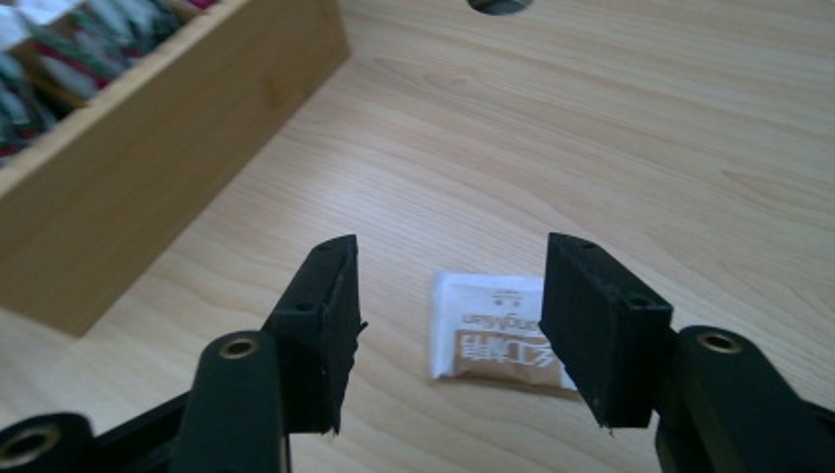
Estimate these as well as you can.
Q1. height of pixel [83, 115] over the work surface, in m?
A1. 0.075 metres

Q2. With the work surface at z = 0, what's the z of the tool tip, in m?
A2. 0.087 metres

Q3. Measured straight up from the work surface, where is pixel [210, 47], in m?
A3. 0.067 metres

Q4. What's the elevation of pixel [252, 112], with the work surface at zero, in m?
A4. 0.024 metres

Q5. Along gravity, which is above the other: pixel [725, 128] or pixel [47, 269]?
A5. Pixel [47, 269]

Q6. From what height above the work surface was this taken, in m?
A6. 0.187 metres

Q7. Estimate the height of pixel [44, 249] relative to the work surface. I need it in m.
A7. 0.047 metres

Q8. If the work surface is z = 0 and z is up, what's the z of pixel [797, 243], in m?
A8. 0.000 metres

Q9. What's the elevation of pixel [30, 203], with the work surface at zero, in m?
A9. 0.065 metres

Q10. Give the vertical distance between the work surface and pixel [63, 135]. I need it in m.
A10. 0.075 metres

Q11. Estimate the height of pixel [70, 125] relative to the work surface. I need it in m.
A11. 0.075 metres

